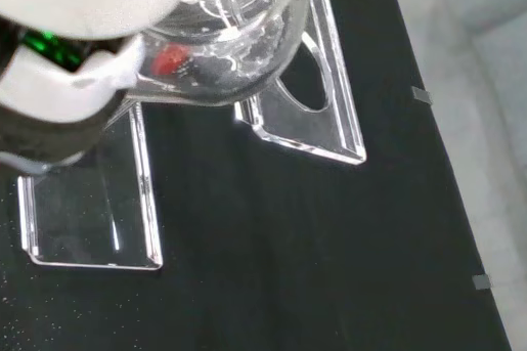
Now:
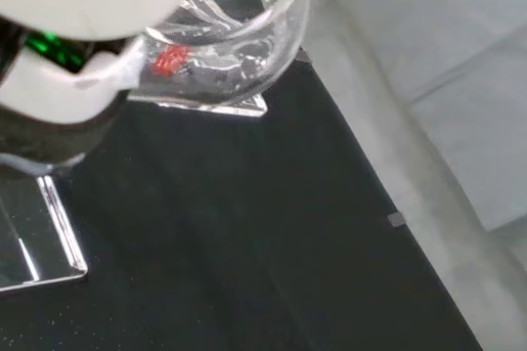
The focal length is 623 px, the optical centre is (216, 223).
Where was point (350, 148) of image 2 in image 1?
[451, 200]
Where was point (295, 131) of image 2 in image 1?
[397, 171]
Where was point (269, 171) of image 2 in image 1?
[360, 206]
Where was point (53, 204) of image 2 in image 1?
[146, 194]
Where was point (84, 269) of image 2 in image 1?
[159, 263]
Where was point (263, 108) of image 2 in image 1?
[362, 157]
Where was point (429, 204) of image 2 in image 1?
[522, 273]
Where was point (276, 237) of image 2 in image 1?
[351, 274]
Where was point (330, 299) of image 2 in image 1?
[391, 347]
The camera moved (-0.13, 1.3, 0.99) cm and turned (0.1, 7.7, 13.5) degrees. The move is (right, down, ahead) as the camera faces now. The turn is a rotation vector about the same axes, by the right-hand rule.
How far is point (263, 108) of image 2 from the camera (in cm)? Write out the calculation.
Match in image 1: (362, 157)
Lens distortion: small
With the camera's turn undone = (362, 157) rotated by (-0.1, -7.7, -13.5) degrees = (258, 138)
Shift in y = 138 - 108 = 30 px
Pixels from centre = 138 - 223 = -85 px
Depth = (focal length * move down - pixels from centre * move ahead) / shift = (623 * 1.3 - (-85) * 0.99) / 30 = (809.9 - (-84.15)) / 30 = 894.05 / 30 = 29.8 cm
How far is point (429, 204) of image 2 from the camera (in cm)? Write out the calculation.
Match in image 1: (522, 273)
Lens distortion: small
With the camera's turn undone = (522, 273) rotated by (-0.1, -7.7, -13.5) degrees = (428, 212)
Shift in y = 212 - 204 = 8 px, too small to triangulate
Estimated depth ~ 102.9 cm
